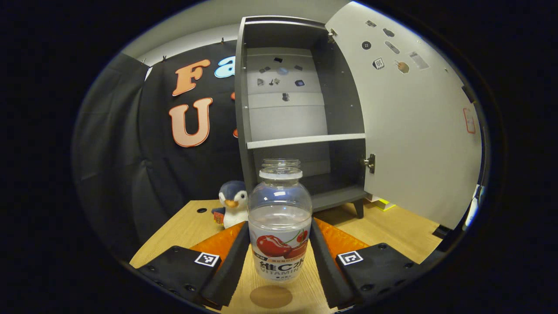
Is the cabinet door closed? No, it is open.
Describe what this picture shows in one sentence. A two-fingered gripper is around a clear plastic bottle with red fruit on its label, with a plush penguin, an open grey cabinet and a dark cloth with large letters behind it.
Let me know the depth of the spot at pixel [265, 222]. 10.3 centimeters
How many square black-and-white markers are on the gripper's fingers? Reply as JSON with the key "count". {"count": 2}
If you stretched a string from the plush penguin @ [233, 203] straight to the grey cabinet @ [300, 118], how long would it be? 48.1 centimeters
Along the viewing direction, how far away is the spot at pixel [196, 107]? 68.4 centimeters
